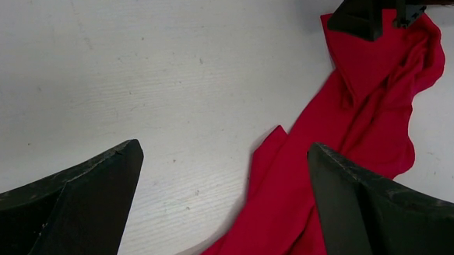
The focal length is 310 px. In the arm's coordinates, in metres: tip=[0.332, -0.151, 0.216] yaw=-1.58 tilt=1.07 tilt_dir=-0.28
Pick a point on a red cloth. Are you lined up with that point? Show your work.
Red cloth: at (272, 254)
Going straight down, the gripper lands at: (148, 149)
Gap right in the picture: about 0.138 m
Gap up in the picture: about -0.119 m
Picture right, in the arm's axes = (cos(yaw), sin(yaw)) = (cos(-1.58), sin(-1.58)) = (-0.009, -1.000)
Picture up, in the arm's axes = (-sin(yaw), cos(yaw)) = (1.000, -0.009)
Move = gap right * picture right + gap up * picture up = 0.138 * (-0.009, -1.000) + (-0.119) * (1.000, -0.009) = (-0.120, -0.137) m
Target = tip + move = (0.332, -0.151) + (-0.120, -0.137) = (0.212, -0.288) m
Distance to move = sqrt((-0.120)^2 + (-0.137)^2) = 0.182 m
Lined up (within 0.02 m)? 0.182 >= 0.02, so no
